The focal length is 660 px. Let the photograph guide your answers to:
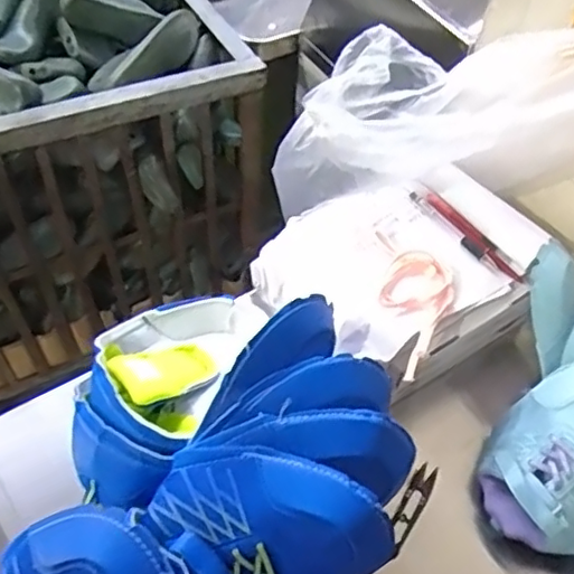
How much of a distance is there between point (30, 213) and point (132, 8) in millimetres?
403

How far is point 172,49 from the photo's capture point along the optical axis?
1065 mm

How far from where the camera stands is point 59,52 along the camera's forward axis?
3.862ft

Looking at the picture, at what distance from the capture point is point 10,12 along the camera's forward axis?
3.627ft

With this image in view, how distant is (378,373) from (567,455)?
0.645ft

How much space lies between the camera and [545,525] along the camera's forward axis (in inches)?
23.01

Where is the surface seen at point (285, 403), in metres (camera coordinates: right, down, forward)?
(-0.001, 0.094, 0.535)

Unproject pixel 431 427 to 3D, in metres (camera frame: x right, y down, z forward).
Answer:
(0.162, 0.158, 0.740)

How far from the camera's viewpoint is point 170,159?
3.633ft

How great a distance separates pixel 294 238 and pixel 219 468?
11.87 inches

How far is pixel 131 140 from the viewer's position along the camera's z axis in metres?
1.077

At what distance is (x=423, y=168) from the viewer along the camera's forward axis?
2.253 ft

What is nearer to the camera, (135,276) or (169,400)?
(169,400)

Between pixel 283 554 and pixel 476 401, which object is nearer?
pixel 283 554

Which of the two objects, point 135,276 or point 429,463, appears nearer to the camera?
point 429,463

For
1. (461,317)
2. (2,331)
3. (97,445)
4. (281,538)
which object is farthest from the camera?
(2,331)

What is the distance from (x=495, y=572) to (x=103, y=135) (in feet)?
2.692

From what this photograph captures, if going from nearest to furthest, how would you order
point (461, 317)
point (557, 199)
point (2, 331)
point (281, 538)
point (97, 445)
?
point (281, 538) → point (97, 445) → point (461, 317) → point (557, 199) → point (2, 331)

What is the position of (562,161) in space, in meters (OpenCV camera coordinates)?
(0.272, -0.124, 0.655)

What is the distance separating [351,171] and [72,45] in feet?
2.095

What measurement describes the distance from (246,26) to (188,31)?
1.088ft

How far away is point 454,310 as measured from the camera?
66.1 centimetres

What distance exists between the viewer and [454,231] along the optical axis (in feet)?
2.428
